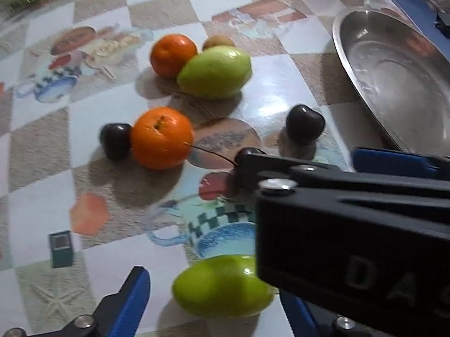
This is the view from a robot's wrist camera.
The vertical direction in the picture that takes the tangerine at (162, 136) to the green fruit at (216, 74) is up.
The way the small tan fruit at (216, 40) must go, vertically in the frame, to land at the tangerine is down.
